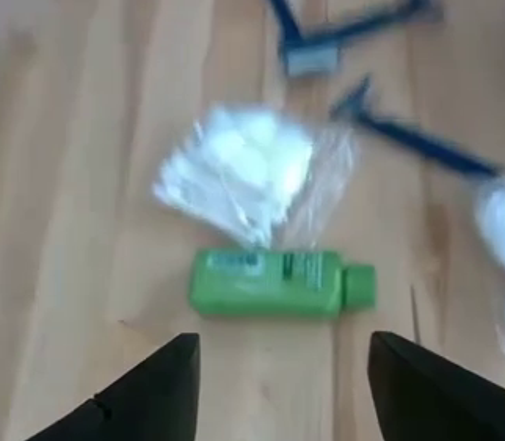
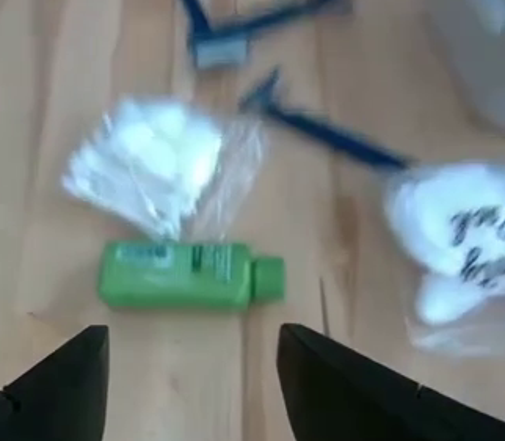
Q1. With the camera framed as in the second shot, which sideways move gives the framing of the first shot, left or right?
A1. left

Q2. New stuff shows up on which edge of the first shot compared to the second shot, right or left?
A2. left

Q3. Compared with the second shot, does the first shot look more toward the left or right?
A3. left

